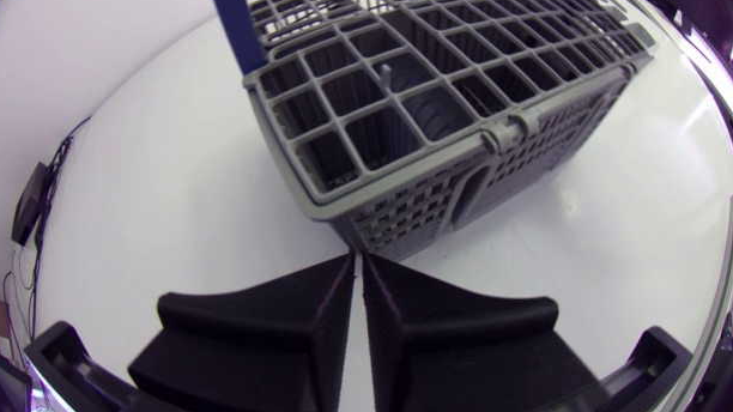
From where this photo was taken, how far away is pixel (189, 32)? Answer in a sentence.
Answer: From where the picture was taken, pixel (189, 32) is about 374 mm away.
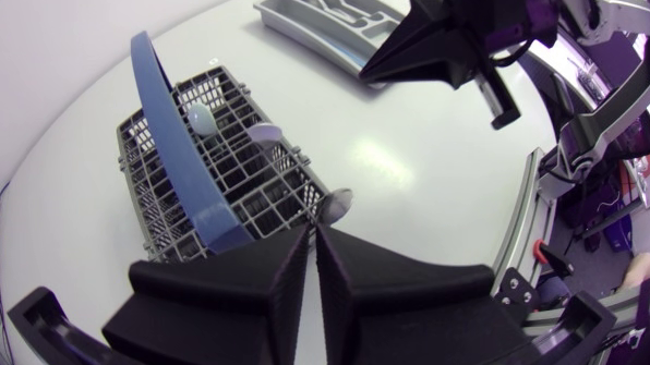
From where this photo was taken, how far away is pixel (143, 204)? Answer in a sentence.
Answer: From where the picture was taken, pixel (143, 204) is about 172 mm away.
